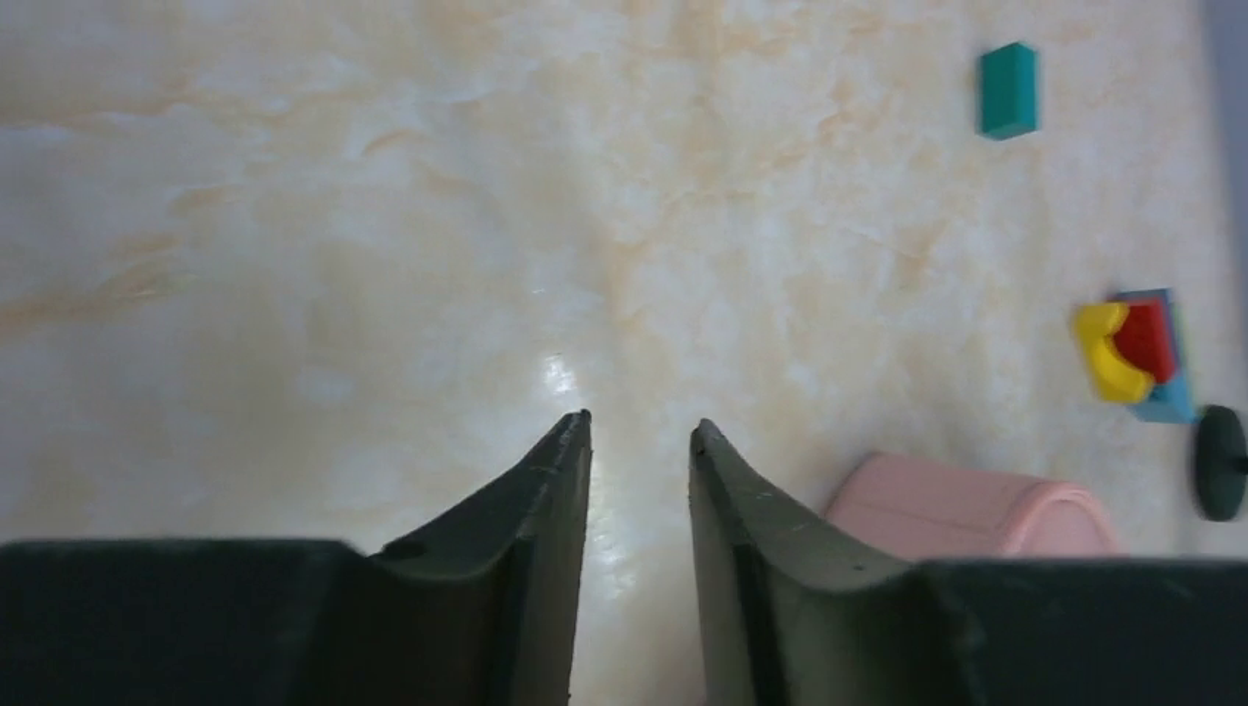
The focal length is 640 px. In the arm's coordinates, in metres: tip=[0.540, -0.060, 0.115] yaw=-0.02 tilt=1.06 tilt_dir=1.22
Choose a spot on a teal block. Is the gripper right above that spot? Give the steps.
Teal block: pixel (1011, 62)
Where the gripper would land: (503, 429)
Gap right in the image ~ 0.308 m
Gap up in the image ~ 0.221 m
Image right, in the arm's axes = (cos(yaw), sin(yaw)) = (cos(-0.02), sin(-0.02)) = (1.000, -0.020)
Image up, in the arm's axes = (-sin(yaw), cos(yaw)) = (0.020, 1.000)
Move = gap right * image right + gap up * image up = 0.308 * (1.000, -0.020) + 0.221 * (0.020, 1.000) = (0.312, 0.215) m
Target = tip + move = (0.540, -0.060) + (0.312, 0.215) = (0.852, 0.155) m
Distance to move = sqrt(0.312**2 + 0.215**2) = 0.379 m
Lined up (within 0.02 m)? 0.379 >= 0.02, so no
